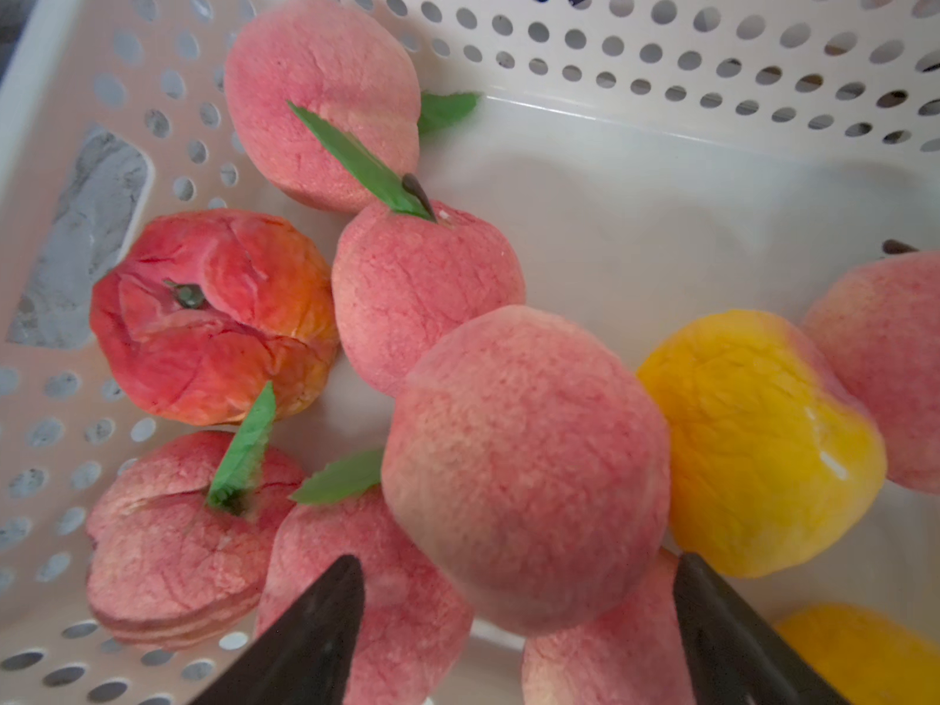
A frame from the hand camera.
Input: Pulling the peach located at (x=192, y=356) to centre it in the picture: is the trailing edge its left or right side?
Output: left
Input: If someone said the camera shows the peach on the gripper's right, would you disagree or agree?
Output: disagree
